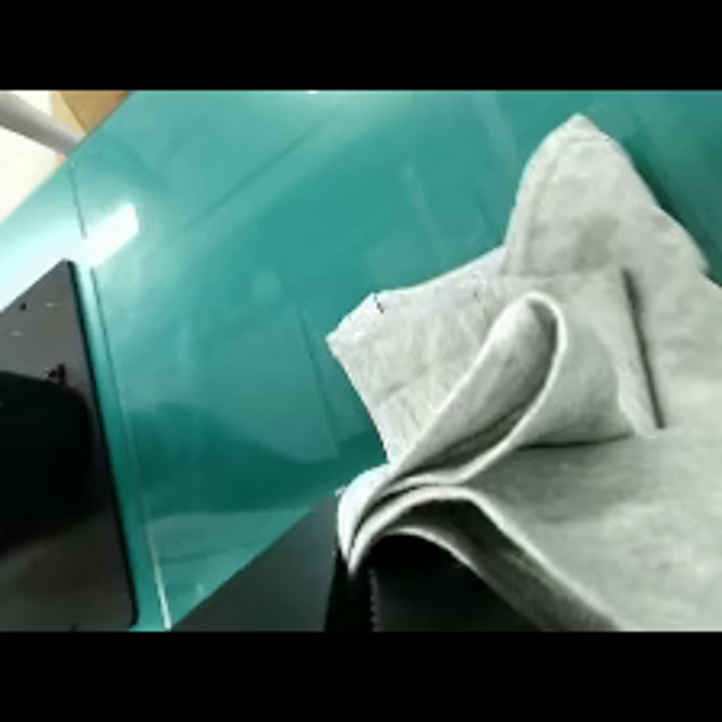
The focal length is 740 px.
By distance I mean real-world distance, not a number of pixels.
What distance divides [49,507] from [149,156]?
0.257 metres

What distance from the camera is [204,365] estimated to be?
46.6 centimetres

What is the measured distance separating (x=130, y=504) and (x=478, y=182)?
0.951ft

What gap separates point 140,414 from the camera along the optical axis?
19.38 inches

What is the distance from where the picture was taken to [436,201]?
1.246 ft

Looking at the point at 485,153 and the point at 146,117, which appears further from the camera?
the point at 146,117

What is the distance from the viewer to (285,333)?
43.0 centimetres

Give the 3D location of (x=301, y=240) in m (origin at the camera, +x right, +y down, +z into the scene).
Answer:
(-0.007, -0.094, 0.433)

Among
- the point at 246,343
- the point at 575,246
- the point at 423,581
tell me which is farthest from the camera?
the point at 246,343

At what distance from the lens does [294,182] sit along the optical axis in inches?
17.46

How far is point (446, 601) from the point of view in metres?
0.111

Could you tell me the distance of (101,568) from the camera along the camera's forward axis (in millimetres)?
480

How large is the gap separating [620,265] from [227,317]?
24.1 centimetres

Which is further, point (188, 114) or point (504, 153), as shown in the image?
point (188, 114)

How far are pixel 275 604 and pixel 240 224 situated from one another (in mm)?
386

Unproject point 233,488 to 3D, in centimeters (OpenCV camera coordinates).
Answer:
(-4.7, 5.1, 43.2)

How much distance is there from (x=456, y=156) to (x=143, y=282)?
23.9 cm

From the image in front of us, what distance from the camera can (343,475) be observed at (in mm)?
387

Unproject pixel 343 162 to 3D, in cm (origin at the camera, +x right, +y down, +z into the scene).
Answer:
(1.7, -13.6, 42.2)

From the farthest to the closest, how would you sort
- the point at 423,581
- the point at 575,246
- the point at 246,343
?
1. the point at 246,343
2. the point at 575,246
3. the point at 423,581

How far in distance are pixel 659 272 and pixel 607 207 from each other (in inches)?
1.38

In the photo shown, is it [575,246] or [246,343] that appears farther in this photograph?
[246,343]

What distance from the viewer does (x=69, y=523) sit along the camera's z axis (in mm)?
506
